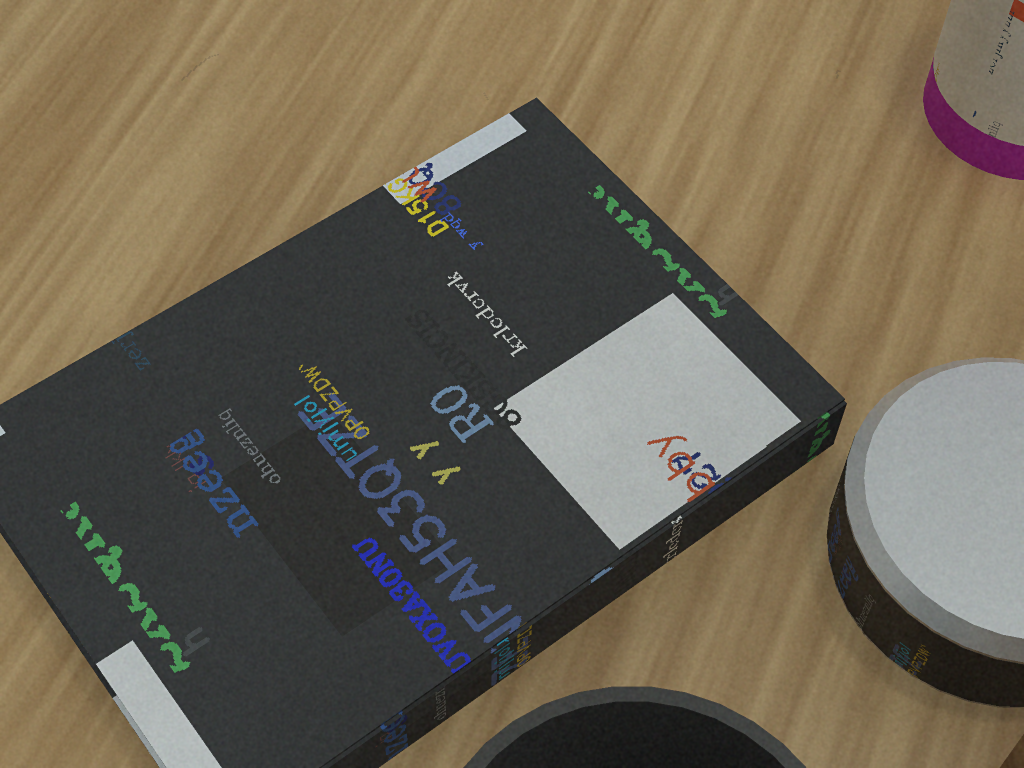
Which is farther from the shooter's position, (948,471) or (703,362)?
(703,362)

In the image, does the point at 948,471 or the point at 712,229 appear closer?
the point at 948,471

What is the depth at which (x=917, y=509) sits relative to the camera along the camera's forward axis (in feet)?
1.343

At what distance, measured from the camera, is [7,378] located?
1.538 feet

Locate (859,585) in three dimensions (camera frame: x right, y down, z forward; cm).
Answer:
(8.5, 4.9, 41.5)

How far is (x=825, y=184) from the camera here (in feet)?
1.669

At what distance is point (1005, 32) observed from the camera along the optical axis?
46.9 centimetres

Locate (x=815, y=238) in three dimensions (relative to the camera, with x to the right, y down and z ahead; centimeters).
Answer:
(8.9, -4.3, 49.8)

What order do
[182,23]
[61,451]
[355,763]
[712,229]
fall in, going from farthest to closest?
[182,23]
[712,229]
[61,451]
[355,763]

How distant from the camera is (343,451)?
43.2 cm

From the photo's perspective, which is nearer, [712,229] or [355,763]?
[355,763]

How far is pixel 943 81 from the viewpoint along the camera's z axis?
1.658 feet

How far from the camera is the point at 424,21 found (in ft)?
1.783

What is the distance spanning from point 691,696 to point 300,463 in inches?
5.95

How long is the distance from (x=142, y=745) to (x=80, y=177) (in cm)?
18.1

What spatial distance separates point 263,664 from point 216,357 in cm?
8.9

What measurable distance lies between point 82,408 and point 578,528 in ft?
0.432

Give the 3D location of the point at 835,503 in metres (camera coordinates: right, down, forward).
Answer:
(0.082, 0.030, 0.431)

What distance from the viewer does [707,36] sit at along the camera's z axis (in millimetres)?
541

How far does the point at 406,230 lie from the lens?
1.543 ft

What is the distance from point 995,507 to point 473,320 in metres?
0.142

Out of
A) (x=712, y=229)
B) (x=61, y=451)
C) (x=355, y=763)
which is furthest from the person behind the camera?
(x=712, y=229)
